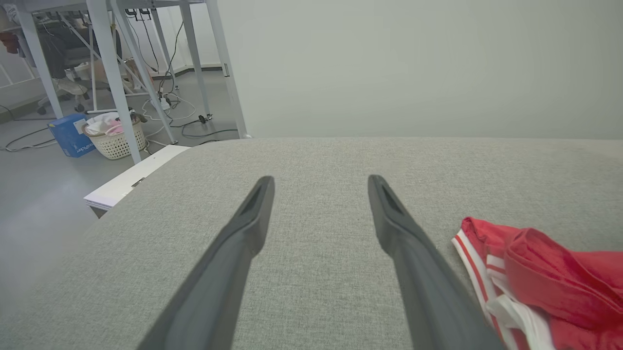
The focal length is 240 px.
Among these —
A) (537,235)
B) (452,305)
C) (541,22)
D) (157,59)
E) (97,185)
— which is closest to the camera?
(452,305)

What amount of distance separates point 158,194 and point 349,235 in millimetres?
284

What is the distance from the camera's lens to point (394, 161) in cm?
35.2

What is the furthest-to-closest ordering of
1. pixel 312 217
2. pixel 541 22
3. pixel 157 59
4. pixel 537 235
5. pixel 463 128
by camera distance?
pixel 157 59, pixel 463 128, pixel 541 22, pixel 312 217, pixel 537 235

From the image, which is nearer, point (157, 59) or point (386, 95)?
point (386, 95)

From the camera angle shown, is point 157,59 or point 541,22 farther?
point 157,59

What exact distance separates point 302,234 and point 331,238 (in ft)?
0.102

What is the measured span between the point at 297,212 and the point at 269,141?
228mm

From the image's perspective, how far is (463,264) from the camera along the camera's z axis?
0.207 m

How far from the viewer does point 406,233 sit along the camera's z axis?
0.076 meters

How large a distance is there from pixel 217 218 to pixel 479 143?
0.419 metres

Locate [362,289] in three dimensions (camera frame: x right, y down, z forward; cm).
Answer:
(4.3, 10.4, 19.8)

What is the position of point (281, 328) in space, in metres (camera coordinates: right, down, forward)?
(-0.023, 0.126, 0.181)

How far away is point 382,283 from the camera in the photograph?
0.657 ft

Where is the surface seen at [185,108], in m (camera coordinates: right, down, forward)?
(-0.976, -0.450, 1.826)

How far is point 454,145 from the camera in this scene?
390 millimetres

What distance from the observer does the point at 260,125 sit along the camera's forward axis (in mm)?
734

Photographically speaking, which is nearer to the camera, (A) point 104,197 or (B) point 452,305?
(B) point 452,305

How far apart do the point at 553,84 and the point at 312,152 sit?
0.589m

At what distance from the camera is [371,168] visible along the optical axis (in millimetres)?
339

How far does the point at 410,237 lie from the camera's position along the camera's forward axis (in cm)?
7.4

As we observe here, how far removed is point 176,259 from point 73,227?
1012 millimetres

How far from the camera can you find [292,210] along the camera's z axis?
11.04 inches
